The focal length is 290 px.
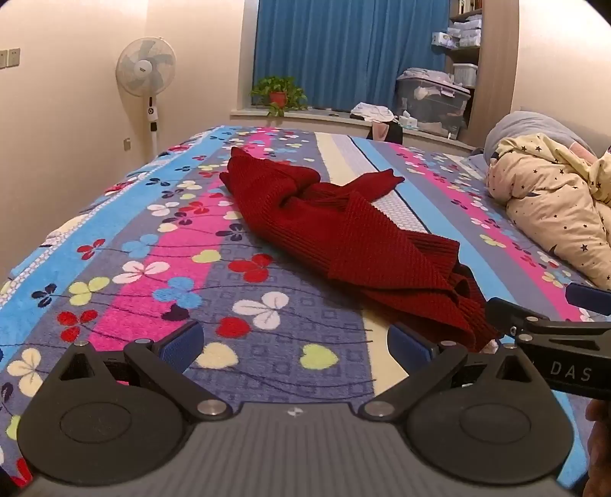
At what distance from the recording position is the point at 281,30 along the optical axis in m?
1.97

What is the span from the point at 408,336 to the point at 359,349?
0.19m

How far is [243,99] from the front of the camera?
6.440 ft

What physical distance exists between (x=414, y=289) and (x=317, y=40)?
102.53 inches

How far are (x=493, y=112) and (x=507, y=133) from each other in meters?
1.33

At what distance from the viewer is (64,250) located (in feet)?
1.24

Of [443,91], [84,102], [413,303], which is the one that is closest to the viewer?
[413,303]

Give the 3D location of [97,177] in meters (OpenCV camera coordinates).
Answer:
(-1.277, -0.504, 1.442)

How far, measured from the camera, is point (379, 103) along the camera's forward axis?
7.493 feet

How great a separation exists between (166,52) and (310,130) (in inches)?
46.28

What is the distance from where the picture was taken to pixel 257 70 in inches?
85.95

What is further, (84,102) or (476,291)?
(84,102)

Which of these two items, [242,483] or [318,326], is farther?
[318,326]

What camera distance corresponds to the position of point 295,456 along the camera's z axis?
0.149 feet

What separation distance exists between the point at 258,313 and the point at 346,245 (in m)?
0.14

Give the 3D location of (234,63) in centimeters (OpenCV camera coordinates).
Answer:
(-44.5, -136.6, 164.8)

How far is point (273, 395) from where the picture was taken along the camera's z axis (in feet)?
0.79

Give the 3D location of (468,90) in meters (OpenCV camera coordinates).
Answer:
(1.377, -1.329, 1.696)

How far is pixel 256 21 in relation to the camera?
6.203ft

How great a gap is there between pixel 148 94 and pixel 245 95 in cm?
78.6

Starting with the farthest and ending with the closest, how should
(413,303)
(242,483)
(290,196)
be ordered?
(290,196) > (413,303) > (242,483)

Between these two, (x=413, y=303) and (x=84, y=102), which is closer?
(x=413, y=303)

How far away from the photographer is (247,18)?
1.59 metres
